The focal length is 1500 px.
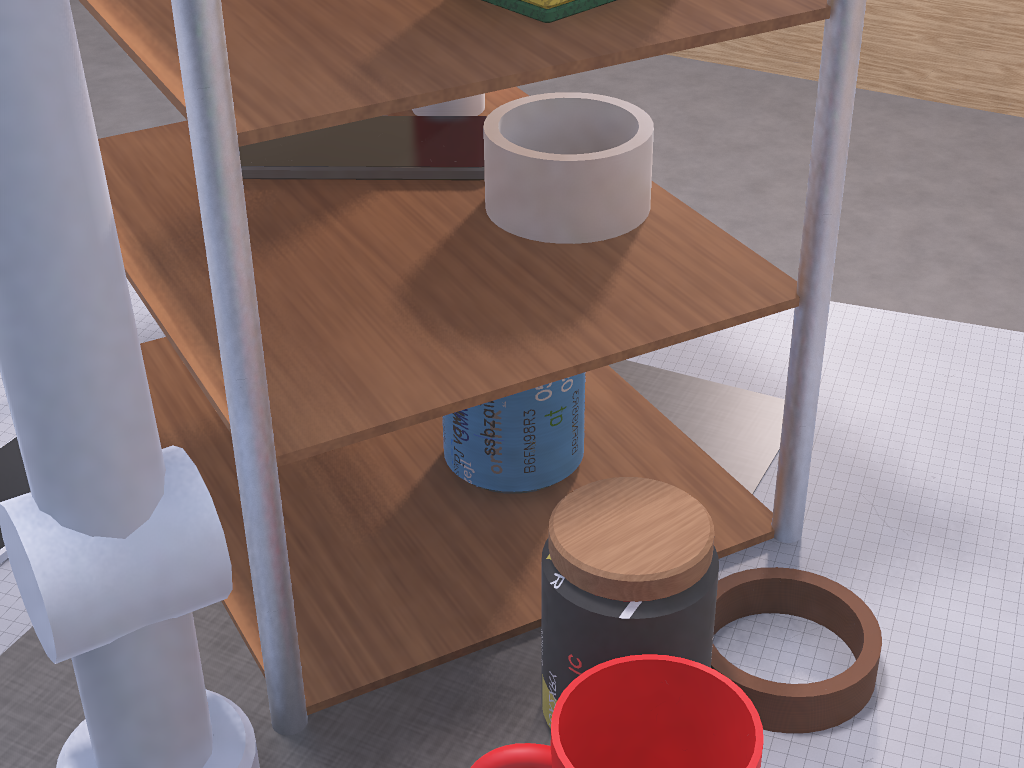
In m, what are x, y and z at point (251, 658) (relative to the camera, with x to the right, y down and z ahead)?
(-0.131, 0.139, 0.757)

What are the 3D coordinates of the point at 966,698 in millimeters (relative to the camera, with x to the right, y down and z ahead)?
(221, 153, 729)

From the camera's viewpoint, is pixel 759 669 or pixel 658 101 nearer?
pixel 759 669

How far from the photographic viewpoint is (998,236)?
2.588 meters

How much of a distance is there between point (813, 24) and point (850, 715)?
2.618 meters

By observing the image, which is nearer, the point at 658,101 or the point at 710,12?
the point at 710,12

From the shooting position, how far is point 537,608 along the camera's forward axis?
778 mm

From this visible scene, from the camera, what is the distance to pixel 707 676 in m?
0.624

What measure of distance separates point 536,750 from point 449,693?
0.139m

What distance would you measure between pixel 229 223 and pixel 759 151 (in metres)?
2.430

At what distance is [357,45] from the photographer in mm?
633

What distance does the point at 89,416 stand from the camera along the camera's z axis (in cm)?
54.3

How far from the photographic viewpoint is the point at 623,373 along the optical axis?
0.975 m

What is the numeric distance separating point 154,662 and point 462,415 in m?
0.278

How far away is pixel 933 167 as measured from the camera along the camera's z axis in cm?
282.3

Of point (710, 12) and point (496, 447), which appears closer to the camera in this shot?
point (710, 12)

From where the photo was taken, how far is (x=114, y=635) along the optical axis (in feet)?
1.907
